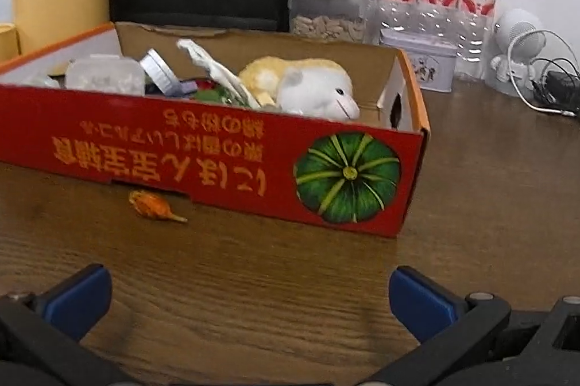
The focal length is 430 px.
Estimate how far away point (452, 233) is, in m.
0.254
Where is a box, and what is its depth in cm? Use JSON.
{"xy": [319, 171], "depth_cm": 23.7}
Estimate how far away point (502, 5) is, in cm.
56.2
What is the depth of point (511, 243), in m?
0.244
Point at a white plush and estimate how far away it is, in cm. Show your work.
Location: (309, 92)
Opposite edges: (279, 84), (351, 96)
Size in the image = √((351 − 279)² + (96 − 84)²) = 73 px
Physical size ≈ 5.5 cm
Distance = focal length × physical size / size in the image = 430 × 5.5 / 73 = 32.4 cm
